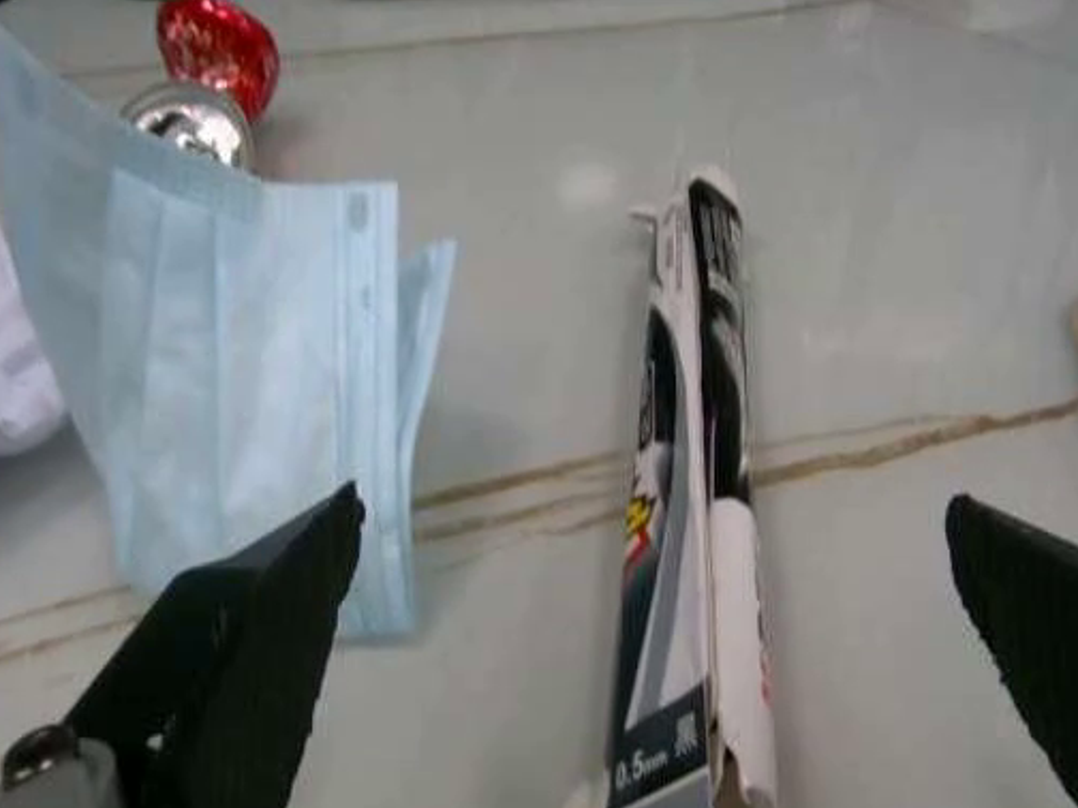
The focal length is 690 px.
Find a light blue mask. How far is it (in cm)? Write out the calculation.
Position in the image: (204, 347)
Opposite edges: (31, 317), (432, 362)
Apparent size = √((432 - 31)² + (362 - 317)²) = 404 px
True size ≈ 10.1 cm
Depth = focal length × true size / apparent size = 690 × 10.1 / 404 = 17.2 cm
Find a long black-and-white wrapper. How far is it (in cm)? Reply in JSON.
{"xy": [694, 518], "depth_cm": 14.6}
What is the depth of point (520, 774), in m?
0.15
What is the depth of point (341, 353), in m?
0.17
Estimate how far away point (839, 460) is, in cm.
19.3
